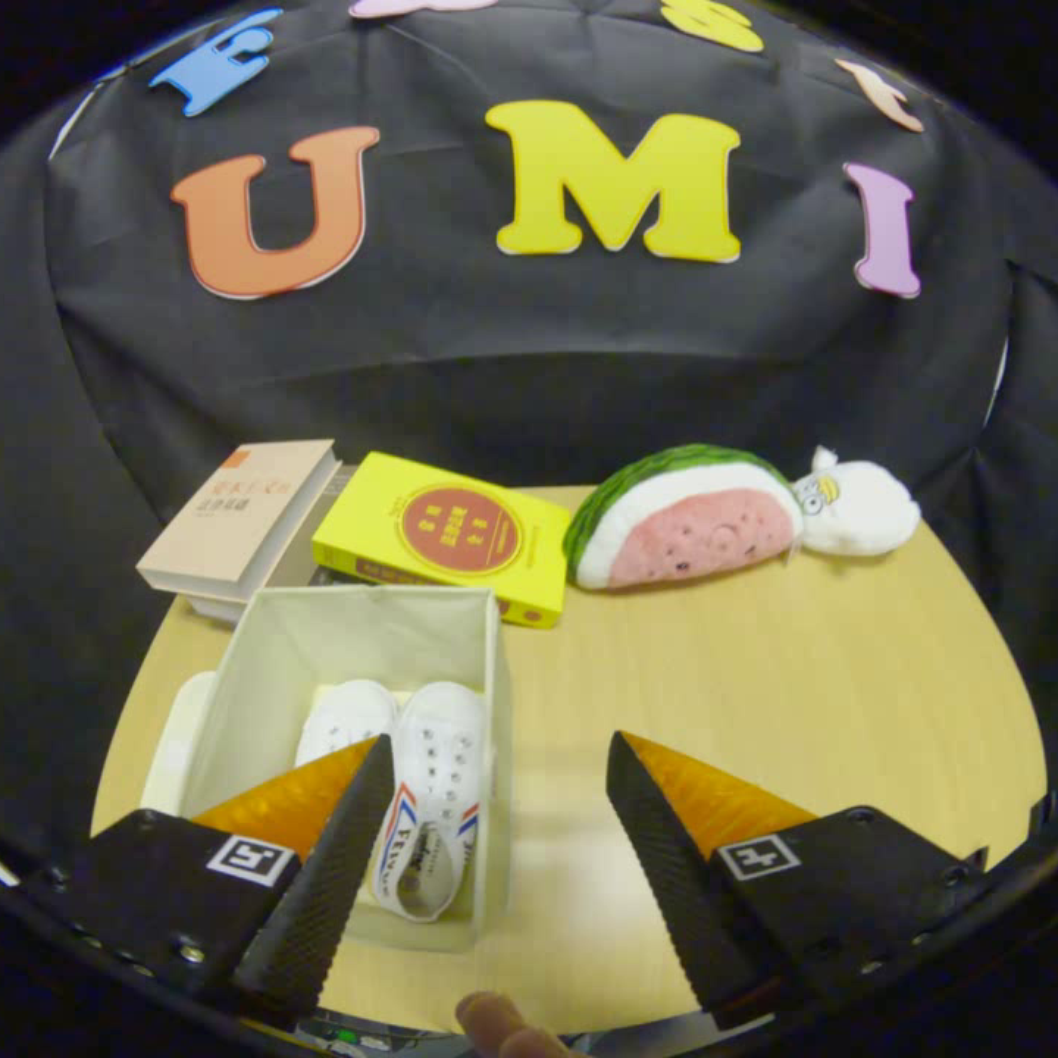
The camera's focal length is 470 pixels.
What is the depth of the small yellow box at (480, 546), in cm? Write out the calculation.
Physical size ≈ 26.7 cm
Endpoints: (335, 504), (566, 572)
Size in the image = √((566 − 335)² + (572 − 504)²) = 241 px
Distance = focal length × physical size ÷ size in the image = 470 × 26.7 ÷ 241 = 52.1 cm
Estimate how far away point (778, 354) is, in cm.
58.9
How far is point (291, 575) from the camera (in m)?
0.48
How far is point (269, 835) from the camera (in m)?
0.08
